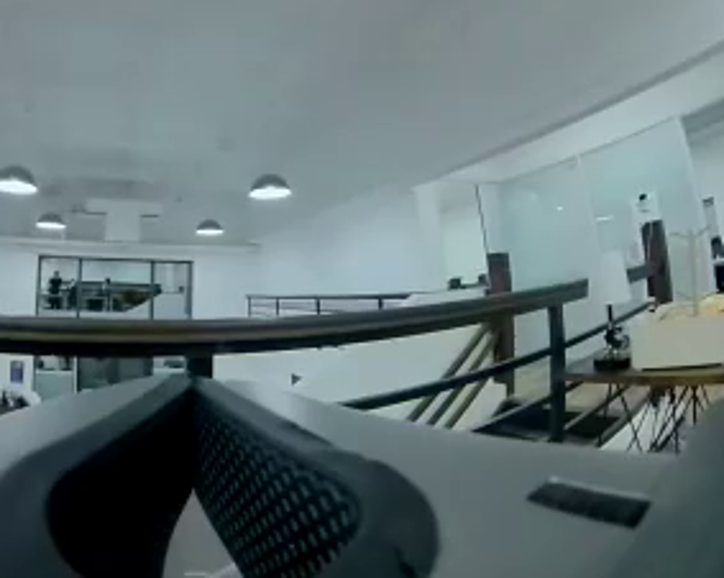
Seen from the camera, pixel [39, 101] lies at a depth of 3.10 m.
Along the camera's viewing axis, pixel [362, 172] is 4.77 m out.
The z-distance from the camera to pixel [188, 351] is 0.78 m.
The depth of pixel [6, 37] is 1.97 m.
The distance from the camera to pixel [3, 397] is 5.33 m.
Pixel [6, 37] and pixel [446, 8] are 4.35 m apart.
